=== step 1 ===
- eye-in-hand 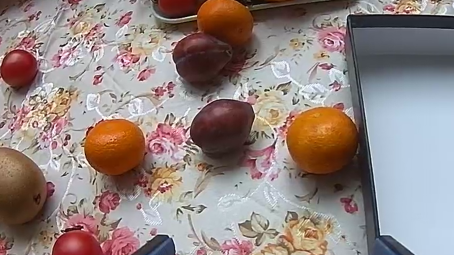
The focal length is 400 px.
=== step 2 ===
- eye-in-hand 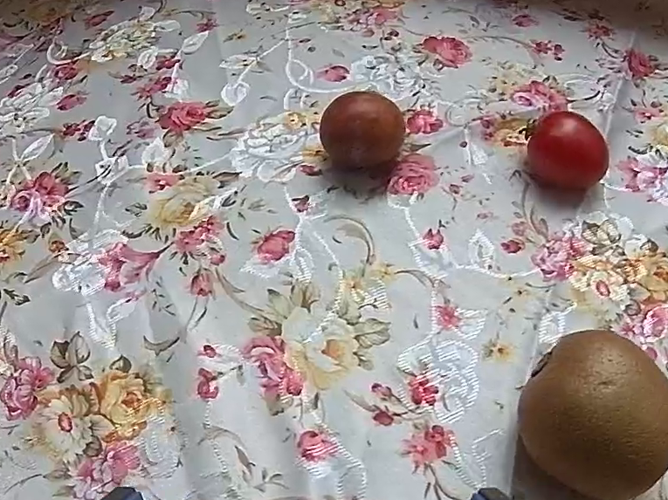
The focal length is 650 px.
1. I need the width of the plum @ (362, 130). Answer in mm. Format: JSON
{"answer_mm": 35}
